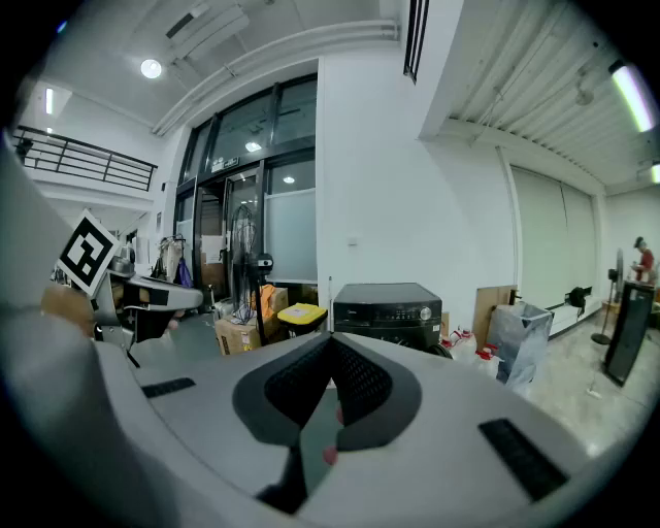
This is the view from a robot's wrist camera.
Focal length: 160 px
Operator: Point to any machine, then give the depth in metres.
Robot: <387, 307>, 0.76 m
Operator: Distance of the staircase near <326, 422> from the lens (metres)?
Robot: I don't see a staircase.
